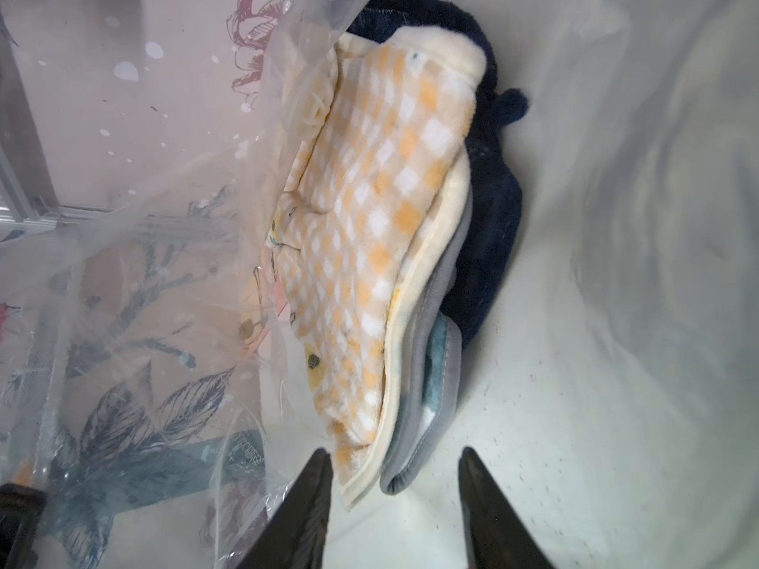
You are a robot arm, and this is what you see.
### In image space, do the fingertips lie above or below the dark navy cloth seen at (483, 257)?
Below

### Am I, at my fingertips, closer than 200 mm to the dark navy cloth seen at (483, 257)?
Yes

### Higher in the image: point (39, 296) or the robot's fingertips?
Point (39, 296)

